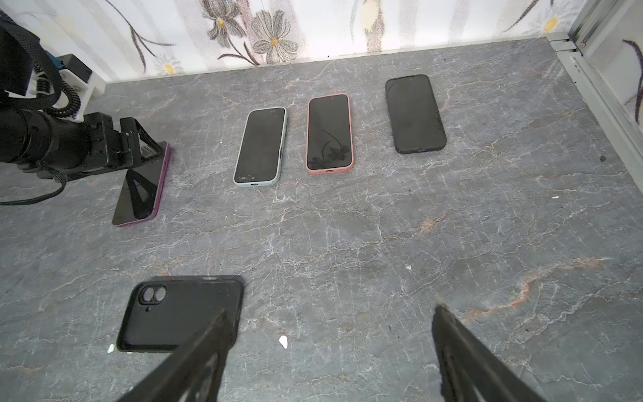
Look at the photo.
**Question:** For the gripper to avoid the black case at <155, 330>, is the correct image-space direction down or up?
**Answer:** up

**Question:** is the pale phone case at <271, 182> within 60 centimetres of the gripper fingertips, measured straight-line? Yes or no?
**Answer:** yes

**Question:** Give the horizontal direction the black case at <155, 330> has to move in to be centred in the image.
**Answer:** right

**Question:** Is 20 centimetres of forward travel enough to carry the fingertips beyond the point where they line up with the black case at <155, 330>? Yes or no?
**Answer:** yes

